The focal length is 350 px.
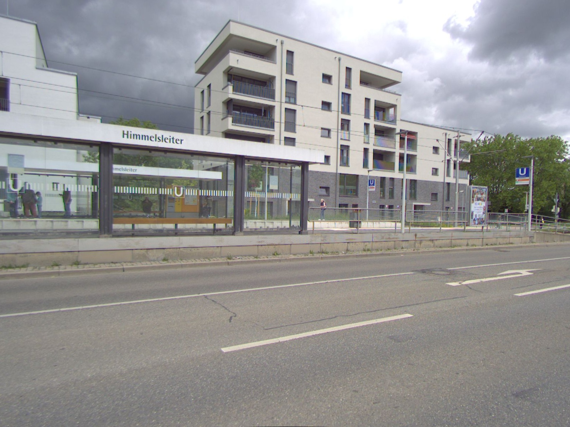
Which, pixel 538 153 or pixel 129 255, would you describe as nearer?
pixel 129 255

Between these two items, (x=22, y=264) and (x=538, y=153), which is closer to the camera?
(x=22, y=264)

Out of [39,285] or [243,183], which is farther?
[243,183]

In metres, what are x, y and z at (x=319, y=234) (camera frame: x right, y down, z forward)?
(1.18, 0.71, 12.09)

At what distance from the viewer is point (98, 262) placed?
28.6ft

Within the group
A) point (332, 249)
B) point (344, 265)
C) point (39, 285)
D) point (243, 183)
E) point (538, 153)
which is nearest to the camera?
point (39, 285)

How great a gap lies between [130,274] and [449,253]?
1134cm

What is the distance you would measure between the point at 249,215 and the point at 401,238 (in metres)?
13.1

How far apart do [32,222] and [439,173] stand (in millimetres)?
47306

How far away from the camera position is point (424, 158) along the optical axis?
47469mm

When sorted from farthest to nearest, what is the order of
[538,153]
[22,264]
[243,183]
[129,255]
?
1. [538,153]
2. [243,183]
3. [129,255]
4. [22,264]

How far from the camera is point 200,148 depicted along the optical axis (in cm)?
982

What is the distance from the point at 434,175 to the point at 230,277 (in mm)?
46503

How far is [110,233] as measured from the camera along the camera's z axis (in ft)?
29.9

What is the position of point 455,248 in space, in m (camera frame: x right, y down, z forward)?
(7.33, 1.47, 14.98)

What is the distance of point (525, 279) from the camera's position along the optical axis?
8.18m

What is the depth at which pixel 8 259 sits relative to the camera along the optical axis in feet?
25.9

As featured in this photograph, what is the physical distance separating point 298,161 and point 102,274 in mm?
6601

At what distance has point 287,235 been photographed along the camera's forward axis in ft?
37.5

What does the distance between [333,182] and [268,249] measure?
97.8 ft

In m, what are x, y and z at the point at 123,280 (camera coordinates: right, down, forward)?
(-3.54, 1.41, 7.73)

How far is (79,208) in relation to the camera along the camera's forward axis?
869cm

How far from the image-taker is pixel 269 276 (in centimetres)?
823
